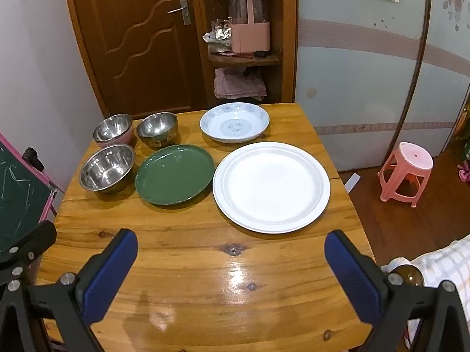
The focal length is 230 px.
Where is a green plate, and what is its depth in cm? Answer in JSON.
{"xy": [176, 173], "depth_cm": 48.0}
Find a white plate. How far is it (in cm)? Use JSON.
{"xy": [271, 188], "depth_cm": 43.6}
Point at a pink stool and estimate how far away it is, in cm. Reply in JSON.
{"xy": [412, 160], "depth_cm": 93.5}
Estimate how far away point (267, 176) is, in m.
0.460
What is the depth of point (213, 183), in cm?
43.3
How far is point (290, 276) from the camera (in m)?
0.309
